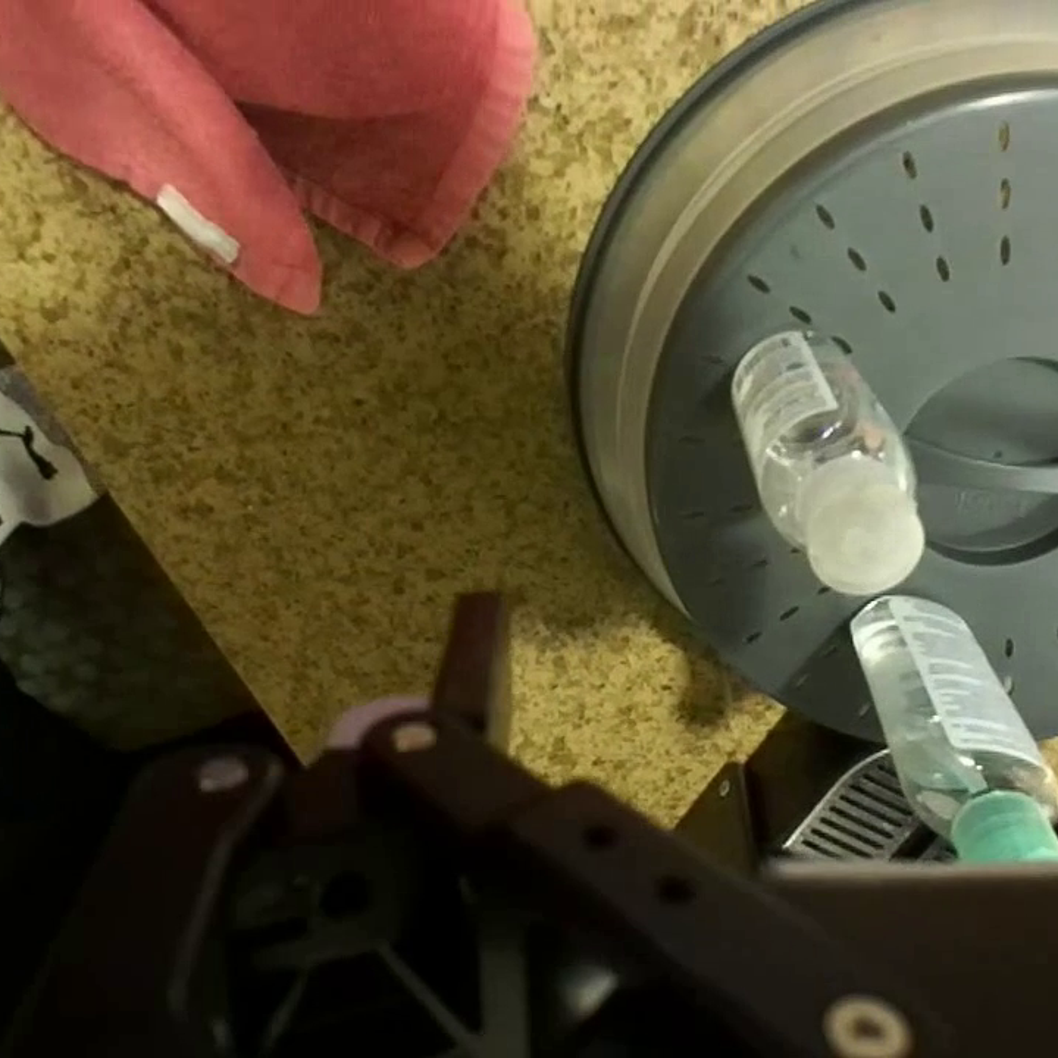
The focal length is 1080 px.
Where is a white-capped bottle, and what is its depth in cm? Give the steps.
Pixel: (832, 468)
Endpoints: (759, 489), (901, 437)
Size in the image = √((901 - 759)² + (489 - 437)²) = 151 px
Real size ≈ 3.3 cm
Distance = focal length × real size / size in the image = 1080 × 3.3 / 151 = 23.6 cm
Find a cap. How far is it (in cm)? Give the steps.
Pixel: (866, 541)
Endpoints: (841, 460), (878, 592)
Size in the image = √((878 - 841)² + (592 - 460)²) = 137 px
Real size ≈ 2.8 cm
Distance = focal length × real size / size in the image = 1080 × 2.8 / 137 = 22.1 cm
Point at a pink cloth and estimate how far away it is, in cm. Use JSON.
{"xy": [265, 105], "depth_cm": 33.0}
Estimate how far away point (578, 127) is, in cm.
35.3
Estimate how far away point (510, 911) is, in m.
0.094
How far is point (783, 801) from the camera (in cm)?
42.4
